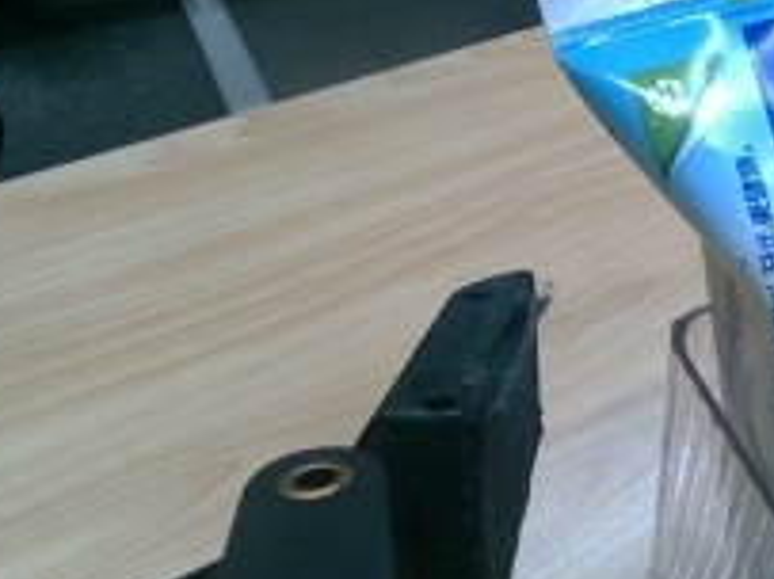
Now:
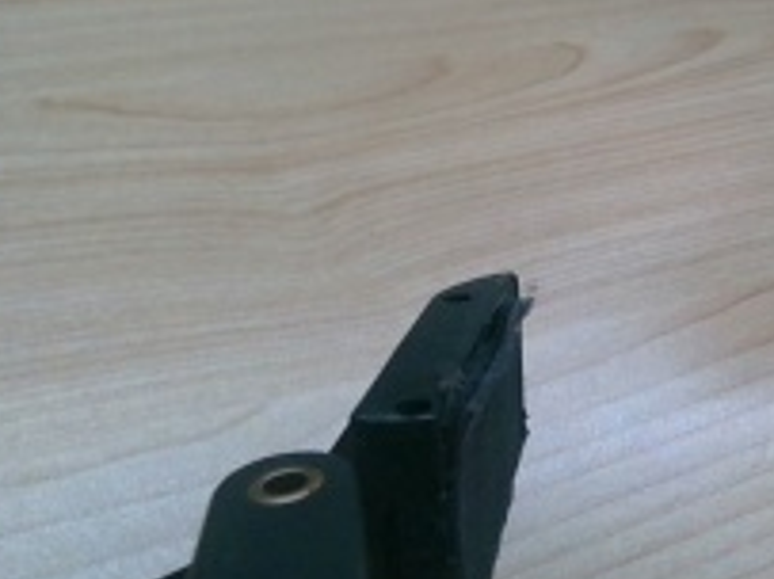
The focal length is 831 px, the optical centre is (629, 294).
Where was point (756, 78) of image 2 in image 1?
[554, 567]
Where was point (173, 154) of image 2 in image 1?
out of view
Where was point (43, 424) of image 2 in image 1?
out of view
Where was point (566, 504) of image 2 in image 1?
out of view
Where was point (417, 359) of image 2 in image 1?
on the gripper
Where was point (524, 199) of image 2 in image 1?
out of view
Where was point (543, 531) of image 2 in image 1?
out of view
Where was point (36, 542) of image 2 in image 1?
out of view
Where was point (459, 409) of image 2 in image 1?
on the gripper
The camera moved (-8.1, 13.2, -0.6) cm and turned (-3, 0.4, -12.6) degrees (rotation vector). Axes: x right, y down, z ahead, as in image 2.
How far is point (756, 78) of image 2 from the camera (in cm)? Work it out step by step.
Match in image 1: (554, 567)
Lens distortion: small
With the camera's turn undone = (554, 567) rotated by (3, -0.4, 12.6) degrees = (497, 497)
Parallax in y = 497 − 78 = 419 px
Pixels from centre = 497 − 294 = 203 px
Depth = (focal length × move down − pixels from centre × move ahead) / parallax = (831 × 13.2 − 203 × (-0.6)) / 419 = (10969.2 − (-121.8)) / 419 = 11091 / 419 = 26.5 cm
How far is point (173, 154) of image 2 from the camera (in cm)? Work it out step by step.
Match in image 1: out of view, so can't triangulate
Depth by eye ≈ 19.7 cm
